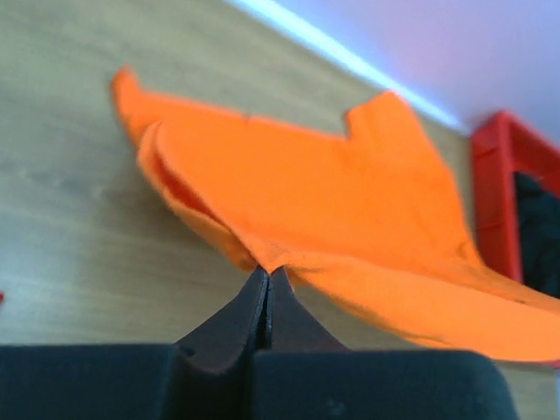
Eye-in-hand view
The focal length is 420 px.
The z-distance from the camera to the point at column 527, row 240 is 66.0cm.
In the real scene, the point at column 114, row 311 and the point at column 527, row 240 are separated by 62.2cm, point to point.
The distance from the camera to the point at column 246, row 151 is 49.4cm.
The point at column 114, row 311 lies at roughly 38.3cm from the camera.
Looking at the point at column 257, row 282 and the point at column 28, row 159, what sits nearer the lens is the point at column 257, row 282.
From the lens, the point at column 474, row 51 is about 63.9cm away.
